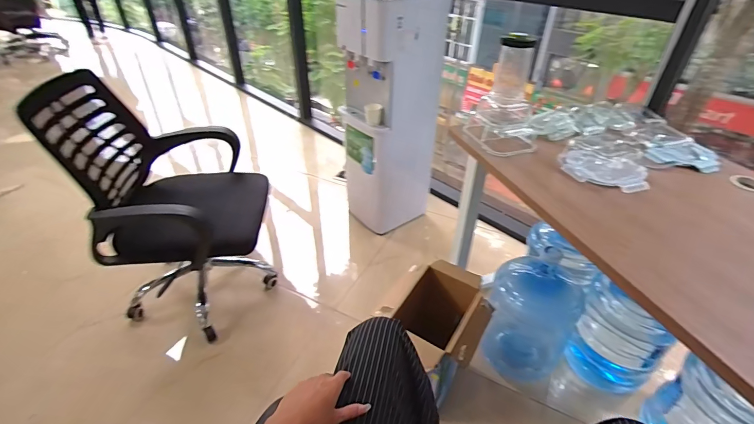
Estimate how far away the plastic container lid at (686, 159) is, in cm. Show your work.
Edges: (644, 150), (721, 163)
Physical span ≈ 18.8 cm
Span in pixels = √((721 − 644)² + (163 − 150)²) = 78 px
Focal length ≈ 380 px
Distance from the camera = focal length × physical span / span in pixels = 380 × 18.8 / 78 = 91.6 cm
